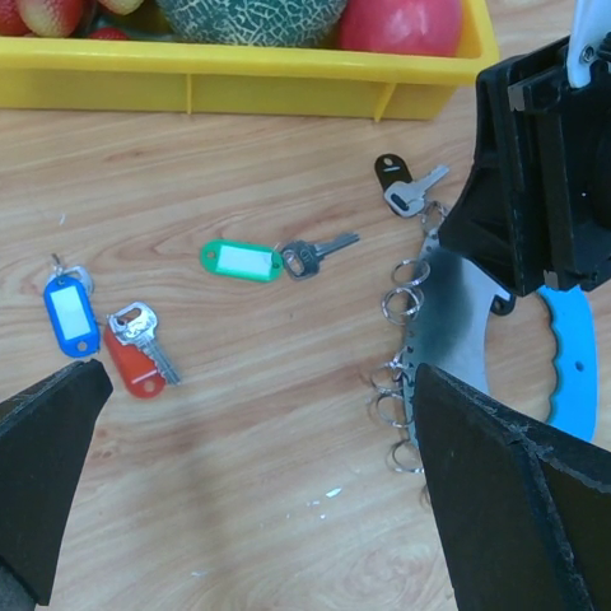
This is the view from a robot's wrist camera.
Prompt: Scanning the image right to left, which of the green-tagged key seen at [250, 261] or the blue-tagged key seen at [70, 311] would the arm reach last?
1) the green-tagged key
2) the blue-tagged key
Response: 2) the blue-tagged key

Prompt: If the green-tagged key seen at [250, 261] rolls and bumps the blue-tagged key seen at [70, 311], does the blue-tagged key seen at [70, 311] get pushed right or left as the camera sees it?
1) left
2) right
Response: 1) left

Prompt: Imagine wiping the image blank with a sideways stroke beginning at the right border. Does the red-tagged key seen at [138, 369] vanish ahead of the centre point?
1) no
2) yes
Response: 1) no

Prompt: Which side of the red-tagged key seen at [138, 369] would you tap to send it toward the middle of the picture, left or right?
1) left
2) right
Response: 1) left

